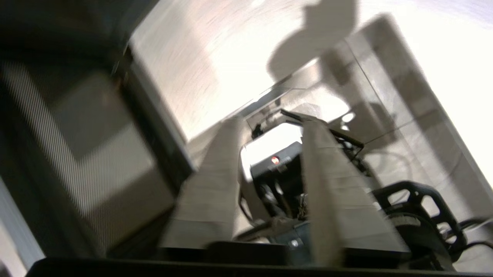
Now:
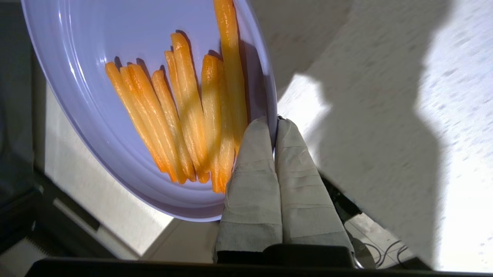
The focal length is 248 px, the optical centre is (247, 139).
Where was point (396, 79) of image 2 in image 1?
out of view
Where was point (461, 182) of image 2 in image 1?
out of view
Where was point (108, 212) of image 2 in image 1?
[178, 89]
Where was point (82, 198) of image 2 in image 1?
[154, 72]
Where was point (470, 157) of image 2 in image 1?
out of view
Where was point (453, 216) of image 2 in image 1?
out of view
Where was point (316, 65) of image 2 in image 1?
out of view
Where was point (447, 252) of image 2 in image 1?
[480, 139]
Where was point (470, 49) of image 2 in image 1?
out of view
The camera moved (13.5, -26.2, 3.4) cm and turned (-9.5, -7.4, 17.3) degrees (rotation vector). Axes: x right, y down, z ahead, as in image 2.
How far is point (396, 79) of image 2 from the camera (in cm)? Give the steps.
Same point in image 1: out of view, so can't triangulate
Depth by eye ≈ 18.7 cm
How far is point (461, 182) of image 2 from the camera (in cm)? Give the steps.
Same point in image 1: out of view, so can't triangulate
Depth by eye ≈ 20.4 cm
